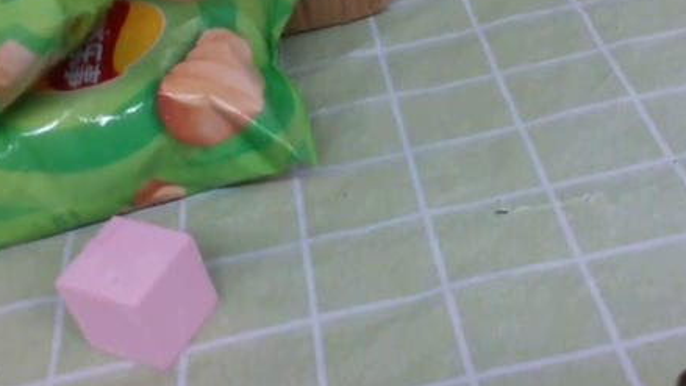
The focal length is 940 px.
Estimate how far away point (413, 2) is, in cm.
48.4
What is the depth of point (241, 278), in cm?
35.7
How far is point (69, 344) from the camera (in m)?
0.347
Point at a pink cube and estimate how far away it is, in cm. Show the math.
Location: (139, 289)
Edges: (87, 245), (194, 334)
Size in pixels = √((194 − 87)² + (334 − 245)²) = 139 px
Real size ≈ 4.9 cm
Distance from the camera = focal length × real size ÷ size in pixels = 940 × 4.9 ÷ 139 = 33.1 cm
